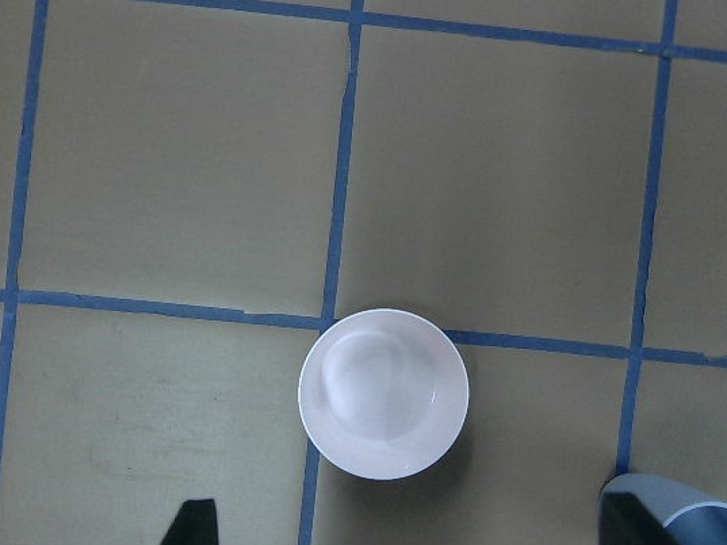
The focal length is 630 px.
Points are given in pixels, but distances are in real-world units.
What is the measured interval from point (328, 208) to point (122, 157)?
0.161 m

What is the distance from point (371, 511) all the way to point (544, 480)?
0.446ft

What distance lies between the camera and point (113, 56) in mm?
477

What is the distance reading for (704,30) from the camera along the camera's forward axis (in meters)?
0.493

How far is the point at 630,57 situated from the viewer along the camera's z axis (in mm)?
491

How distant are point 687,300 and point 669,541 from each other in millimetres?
416

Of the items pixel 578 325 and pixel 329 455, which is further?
pixel 578 325

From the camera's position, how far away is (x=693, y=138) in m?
0.491

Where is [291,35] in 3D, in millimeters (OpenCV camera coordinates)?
(-55, -182, 482)

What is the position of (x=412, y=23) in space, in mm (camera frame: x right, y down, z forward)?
(37, -192, 486)

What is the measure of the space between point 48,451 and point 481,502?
333 millimetres

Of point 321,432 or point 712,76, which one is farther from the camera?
point 712,76

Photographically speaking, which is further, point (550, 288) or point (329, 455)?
point (550, 288)

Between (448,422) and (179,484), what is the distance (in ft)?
0.688

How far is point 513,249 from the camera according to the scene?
19.10 inches

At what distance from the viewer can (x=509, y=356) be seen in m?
0.484

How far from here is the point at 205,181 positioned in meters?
0.478

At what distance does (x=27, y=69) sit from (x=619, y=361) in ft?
1.660

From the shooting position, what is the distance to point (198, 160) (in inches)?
18.83

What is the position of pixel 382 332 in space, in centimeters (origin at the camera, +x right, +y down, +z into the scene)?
(1.4, 4.5, 47.6)

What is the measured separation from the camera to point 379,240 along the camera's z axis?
0.482m
